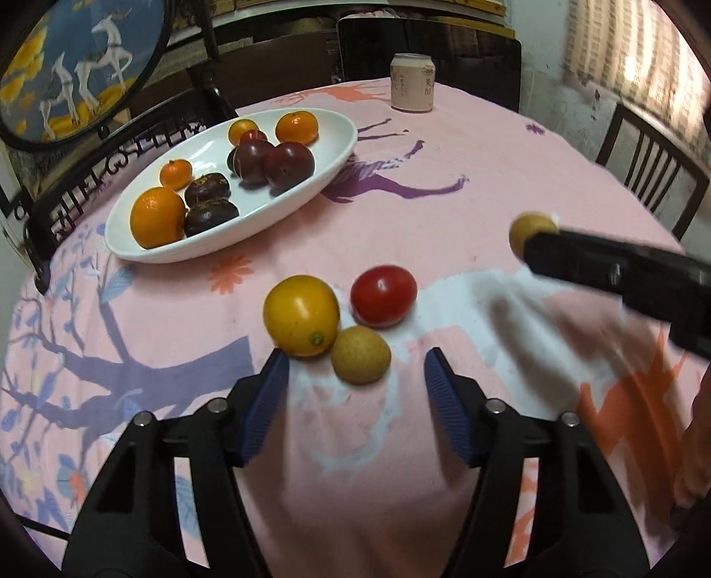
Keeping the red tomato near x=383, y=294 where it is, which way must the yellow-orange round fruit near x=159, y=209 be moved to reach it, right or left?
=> right
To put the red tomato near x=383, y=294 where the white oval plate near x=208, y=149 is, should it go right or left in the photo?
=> left
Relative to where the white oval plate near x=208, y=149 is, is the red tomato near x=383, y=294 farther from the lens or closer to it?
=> closer
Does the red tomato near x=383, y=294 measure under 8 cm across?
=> yes
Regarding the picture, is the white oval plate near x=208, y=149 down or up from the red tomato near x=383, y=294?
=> up
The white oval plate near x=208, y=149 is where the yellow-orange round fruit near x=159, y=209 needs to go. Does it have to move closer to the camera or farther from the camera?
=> farther
